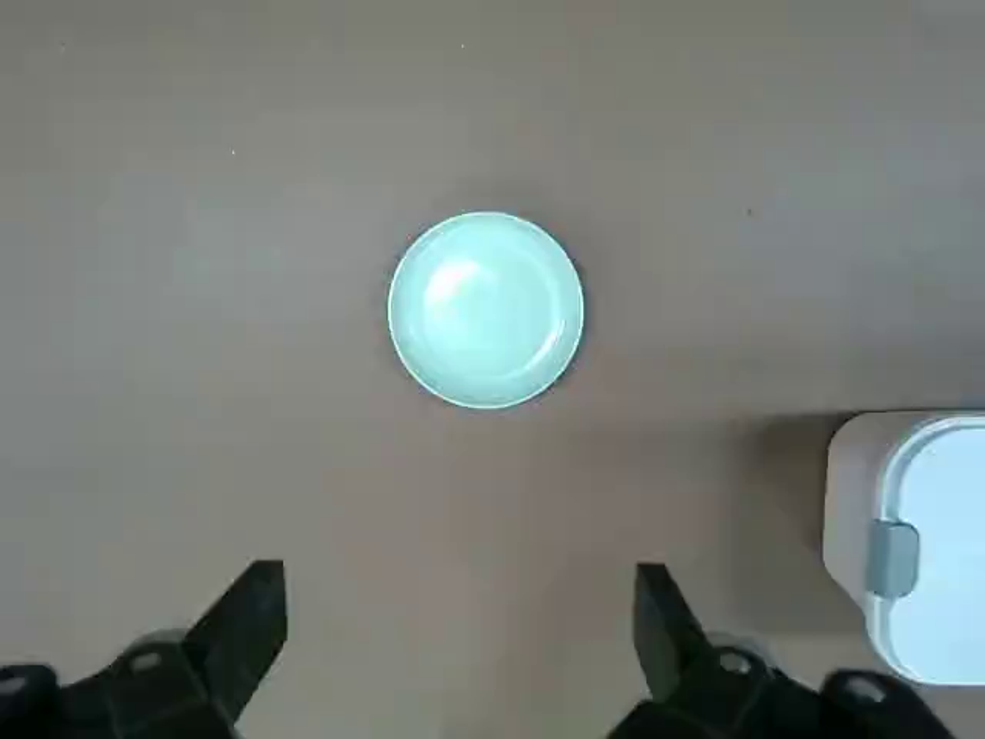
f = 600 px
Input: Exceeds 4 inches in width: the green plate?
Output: yes
